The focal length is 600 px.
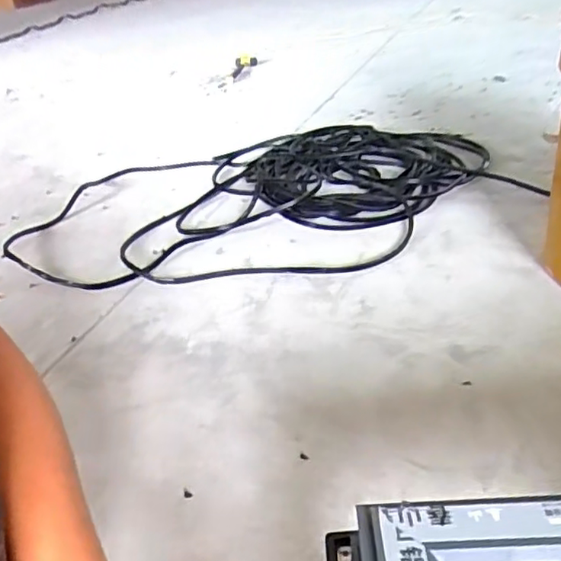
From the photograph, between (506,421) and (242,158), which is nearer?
(506,421)

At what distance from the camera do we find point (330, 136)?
131.7 centimetres

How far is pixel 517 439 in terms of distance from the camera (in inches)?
25.18

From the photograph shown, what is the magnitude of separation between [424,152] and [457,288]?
45.2 centimetres

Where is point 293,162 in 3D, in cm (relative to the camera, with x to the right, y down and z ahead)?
(2.7, -24.1, 123.8)

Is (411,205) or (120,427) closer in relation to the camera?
(120,427)

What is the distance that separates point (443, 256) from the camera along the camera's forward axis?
37.61 inches

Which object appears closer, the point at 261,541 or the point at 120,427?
the point at 261,541

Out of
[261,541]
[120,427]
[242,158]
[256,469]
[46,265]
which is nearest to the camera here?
[261,541]

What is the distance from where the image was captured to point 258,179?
3.902 feet

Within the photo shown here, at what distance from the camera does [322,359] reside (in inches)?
30.39

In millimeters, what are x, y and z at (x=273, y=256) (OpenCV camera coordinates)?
(-12, -40, 999)

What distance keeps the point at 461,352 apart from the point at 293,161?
618 millimetres

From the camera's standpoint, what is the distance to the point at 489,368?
725 millimetres

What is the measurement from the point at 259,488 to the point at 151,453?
13.1cm

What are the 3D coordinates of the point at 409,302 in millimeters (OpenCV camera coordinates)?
(180, 31, 845)

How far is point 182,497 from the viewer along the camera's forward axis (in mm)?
617

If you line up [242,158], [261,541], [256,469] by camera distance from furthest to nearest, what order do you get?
[242,158] → [256,469] → [261,541]

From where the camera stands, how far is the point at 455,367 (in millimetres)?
735

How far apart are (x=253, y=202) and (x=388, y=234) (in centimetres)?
27.6

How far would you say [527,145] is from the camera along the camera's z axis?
122.7 cm

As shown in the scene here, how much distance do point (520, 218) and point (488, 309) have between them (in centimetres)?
27.5

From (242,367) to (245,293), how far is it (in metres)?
0.174
